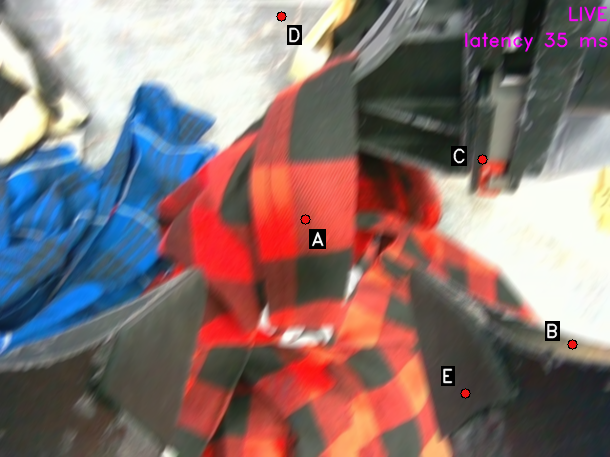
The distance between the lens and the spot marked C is 0.128 metres.
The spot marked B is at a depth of 0.075 metres.
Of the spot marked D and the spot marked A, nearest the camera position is the spot marked A.
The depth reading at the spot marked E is 0.094 metres.
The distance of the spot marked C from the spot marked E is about 0.077 metres.
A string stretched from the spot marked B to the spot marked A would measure 0.090 metres.
